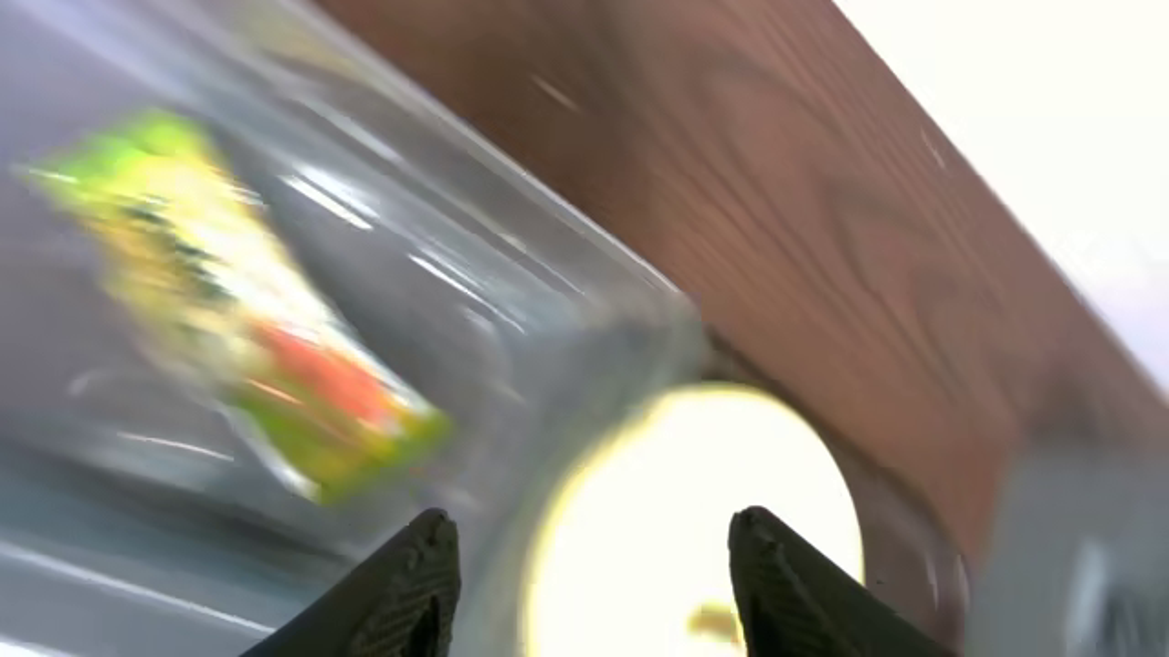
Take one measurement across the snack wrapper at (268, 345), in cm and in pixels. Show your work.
True size ≈ 14.4 cm
Edge pixels: (93, 136), (377, 475)
Size in pixels = √((377 - 93)² + (475 - 136)²) = 442 px
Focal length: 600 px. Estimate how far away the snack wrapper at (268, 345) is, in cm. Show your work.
Depth = focal length · true size / size in pixels = 600 · 14.4 / 442 = 19.5 cm
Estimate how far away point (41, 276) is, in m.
0.18
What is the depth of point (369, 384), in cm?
22.2
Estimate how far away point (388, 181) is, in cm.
22.6
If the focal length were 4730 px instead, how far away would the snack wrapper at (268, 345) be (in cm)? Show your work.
Depth = focal length · true size / size in pixels = 4730 · 14.4 / 442 = 154.1 cm
